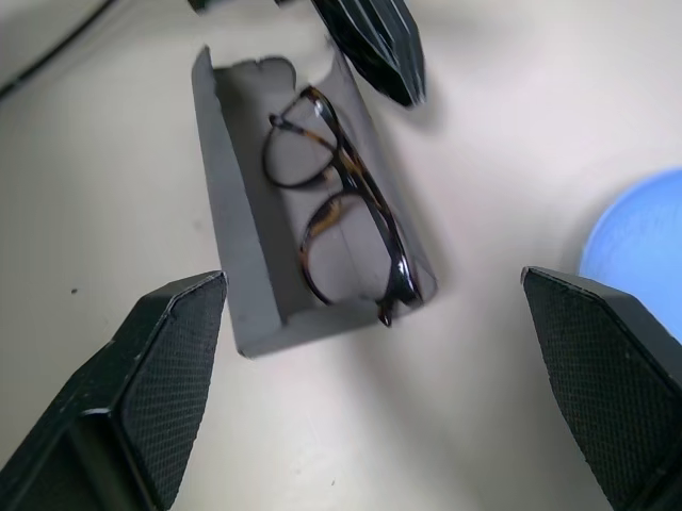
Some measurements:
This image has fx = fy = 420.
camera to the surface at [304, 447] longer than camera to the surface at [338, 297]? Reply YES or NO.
NO

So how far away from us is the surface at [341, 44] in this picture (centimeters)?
about 19.5 centimetres

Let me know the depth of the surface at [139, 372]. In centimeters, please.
about 6.0 centimetres

